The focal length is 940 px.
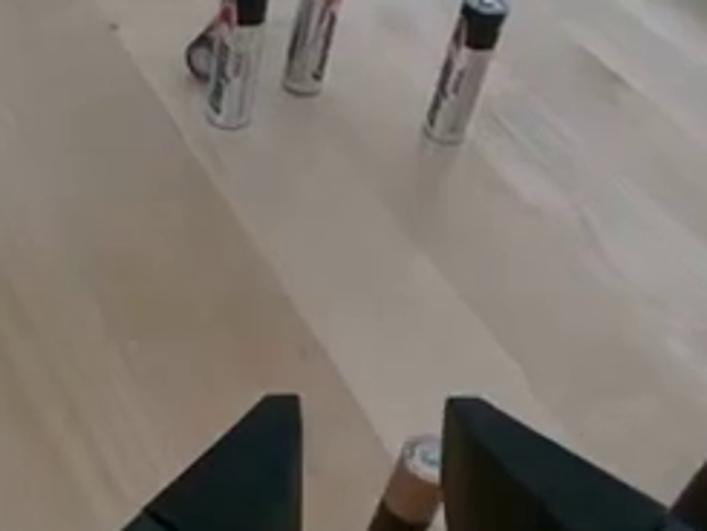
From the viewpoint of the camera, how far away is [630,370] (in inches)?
9.71

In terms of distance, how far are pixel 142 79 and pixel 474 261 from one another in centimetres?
12.1

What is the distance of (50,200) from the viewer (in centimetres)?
24.6

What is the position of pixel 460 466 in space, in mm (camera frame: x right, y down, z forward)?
(11, 20, 97)

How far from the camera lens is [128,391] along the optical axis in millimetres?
205

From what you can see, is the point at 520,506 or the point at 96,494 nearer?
the point at 520,506

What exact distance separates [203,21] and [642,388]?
0.195 metres

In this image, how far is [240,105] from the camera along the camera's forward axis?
28.7 centimetres

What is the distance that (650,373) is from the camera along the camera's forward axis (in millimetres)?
247

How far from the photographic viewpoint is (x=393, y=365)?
229 millimetres

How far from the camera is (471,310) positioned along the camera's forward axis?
0.250m

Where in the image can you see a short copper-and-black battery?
(391, 520)

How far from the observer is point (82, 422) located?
197mm

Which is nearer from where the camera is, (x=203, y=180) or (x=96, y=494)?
(x=96, y=494)

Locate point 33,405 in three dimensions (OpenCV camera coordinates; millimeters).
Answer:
(-69, 30, 197)

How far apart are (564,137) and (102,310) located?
17.7 centimetres

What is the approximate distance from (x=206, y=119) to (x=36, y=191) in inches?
2.47

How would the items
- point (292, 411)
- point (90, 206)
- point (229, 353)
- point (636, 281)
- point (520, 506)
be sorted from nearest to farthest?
point (520, 506) < point (292, 411) < point (229, 353) < point (90, 206) < point (636, 281)
